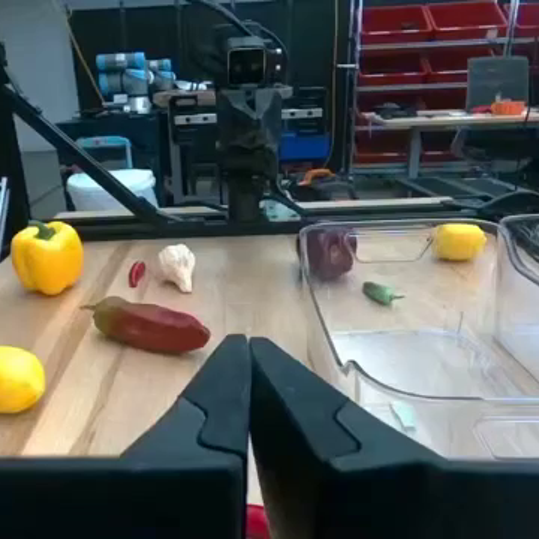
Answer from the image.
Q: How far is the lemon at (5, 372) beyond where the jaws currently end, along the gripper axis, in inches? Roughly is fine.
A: approx. 8 inches
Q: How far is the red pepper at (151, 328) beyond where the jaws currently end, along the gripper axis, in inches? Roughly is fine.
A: approx. 12 inches
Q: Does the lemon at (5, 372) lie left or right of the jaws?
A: left
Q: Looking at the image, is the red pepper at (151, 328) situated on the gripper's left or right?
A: left
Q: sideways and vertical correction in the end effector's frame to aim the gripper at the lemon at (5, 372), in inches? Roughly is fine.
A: left by 6 inches; down by 5 inches
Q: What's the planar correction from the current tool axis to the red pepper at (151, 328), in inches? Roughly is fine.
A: left by 2 inches; down by 6 inches
